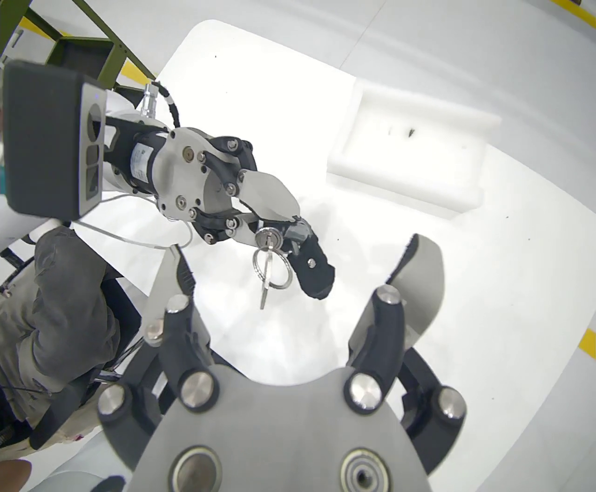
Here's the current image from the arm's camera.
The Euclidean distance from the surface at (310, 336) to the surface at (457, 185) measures 0.371 metres.
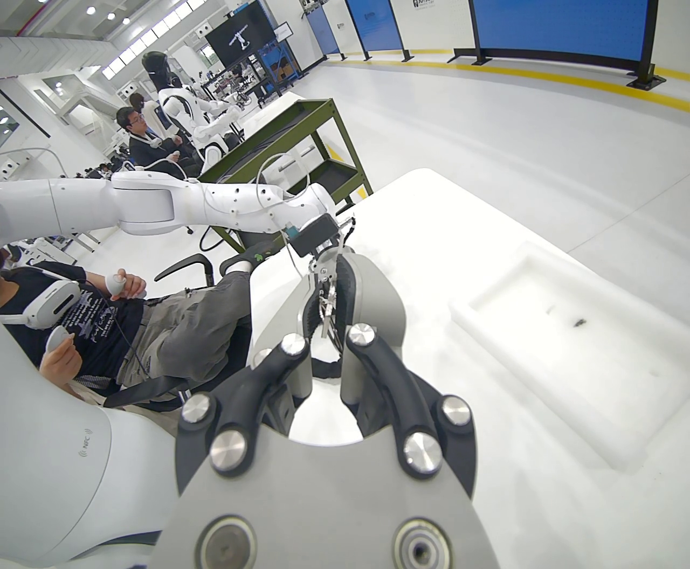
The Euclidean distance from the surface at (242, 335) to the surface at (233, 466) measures 0.811 metres.
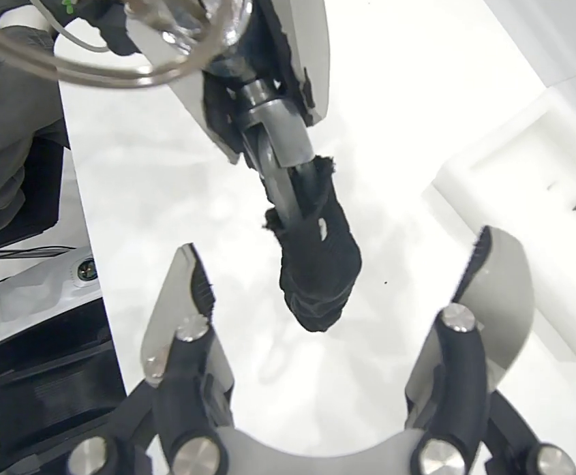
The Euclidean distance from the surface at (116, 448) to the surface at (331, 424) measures 0.301 metres.
